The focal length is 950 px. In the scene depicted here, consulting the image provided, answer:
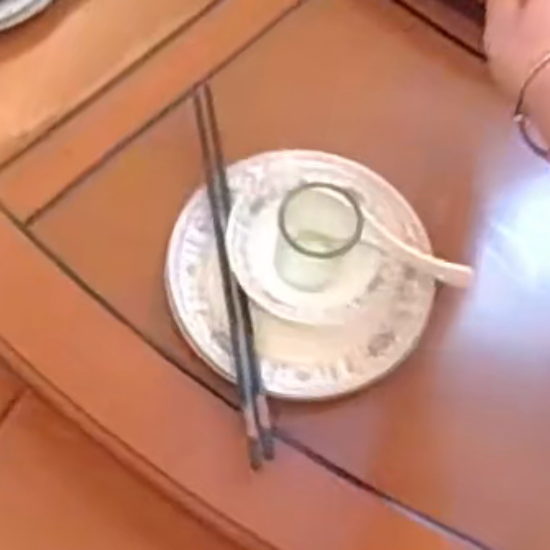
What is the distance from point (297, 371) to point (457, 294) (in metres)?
0.27

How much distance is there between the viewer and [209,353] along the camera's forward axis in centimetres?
60.6

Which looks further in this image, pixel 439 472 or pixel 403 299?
pixel 439 472

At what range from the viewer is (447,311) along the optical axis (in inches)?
33.43

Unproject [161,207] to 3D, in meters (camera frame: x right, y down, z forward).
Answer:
(-0.080, -0.046, 0.666)

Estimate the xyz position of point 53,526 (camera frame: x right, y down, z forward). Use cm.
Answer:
(-21.8, 24.8, 90.1)

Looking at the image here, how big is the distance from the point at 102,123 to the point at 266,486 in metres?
0.40

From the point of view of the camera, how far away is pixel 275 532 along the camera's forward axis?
890mm

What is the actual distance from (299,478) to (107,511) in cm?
19.2

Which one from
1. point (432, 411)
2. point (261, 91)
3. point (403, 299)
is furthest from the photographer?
point (432, 411)

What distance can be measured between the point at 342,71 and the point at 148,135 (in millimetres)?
173

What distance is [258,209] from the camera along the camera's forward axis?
617 mm

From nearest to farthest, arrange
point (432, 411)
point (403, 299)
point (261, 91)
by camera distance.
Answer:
point (403, 299) < point (261, 91) < point (432, 411)

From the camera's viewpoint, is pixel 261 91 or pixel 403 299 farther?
pixel 261 91

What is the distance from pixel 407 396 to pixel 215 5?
375 mm

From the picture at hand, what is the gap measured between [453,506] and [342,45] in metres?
0.39

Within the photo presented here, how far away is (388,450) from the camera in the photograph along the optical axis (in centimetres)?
85.7

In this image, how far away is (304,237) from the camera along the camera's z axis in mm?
625

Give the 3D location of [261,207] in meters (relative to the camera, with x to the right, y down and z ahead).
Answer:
(-0.009, -0.042, 0.619)

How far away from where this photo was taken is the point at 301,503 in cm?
88.7

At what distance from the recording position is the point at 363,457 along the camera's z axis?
868 mm

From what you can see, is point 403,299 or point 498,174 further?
point 498,174

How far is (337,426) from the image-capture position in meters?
0.89
